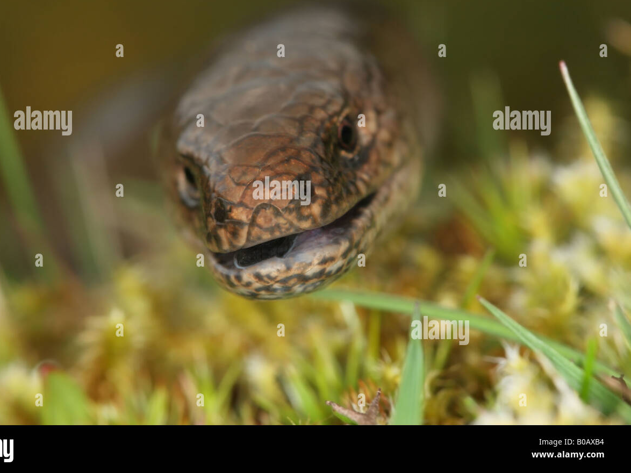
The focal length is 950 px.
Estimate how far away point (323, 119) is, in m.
0.049
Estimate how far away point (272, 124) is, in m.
0.048
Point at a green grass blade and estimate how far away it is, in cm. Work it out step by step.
Pixel: (447, 314)
Endpoints: (309, 295), (617, 373)
Size in pixels = √((617 - 309)² + (373 - 295)²) = 318 px
Real size ≈ 1.4 cm
Distance from the camera = focal length × real size / size in pixels = 950 × 1.4 / 318 = 4.2 cm
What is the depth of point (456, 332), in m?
0.049
